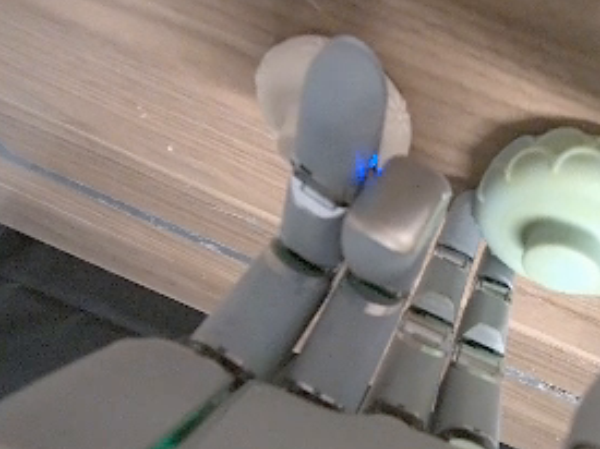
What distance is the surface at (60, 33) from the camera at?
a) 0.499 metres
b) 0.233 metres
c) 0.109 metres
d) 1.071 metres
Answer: b
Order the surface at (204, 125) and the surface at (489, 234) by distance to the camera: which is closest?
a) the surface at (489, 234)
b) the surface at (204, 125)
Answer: a
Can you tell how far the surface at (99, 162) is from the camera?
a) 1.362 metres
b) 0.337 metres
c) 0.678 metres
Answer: b
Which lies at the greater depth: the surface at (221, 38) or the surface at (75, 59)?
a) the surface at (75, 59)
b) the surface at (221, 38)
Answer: a
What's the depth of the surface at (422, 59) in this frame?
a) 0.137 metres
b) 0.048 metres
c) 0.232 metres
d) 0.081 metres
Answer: a
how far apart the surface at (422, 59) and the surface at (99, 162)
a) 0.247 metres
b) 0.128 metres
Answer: a
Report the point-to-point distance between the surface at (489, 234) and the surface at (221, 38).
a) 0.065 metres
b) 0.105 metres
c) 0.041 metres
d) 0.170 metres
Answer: b
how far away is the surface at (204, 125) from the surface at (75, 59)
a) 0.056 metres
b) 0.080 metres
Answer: a
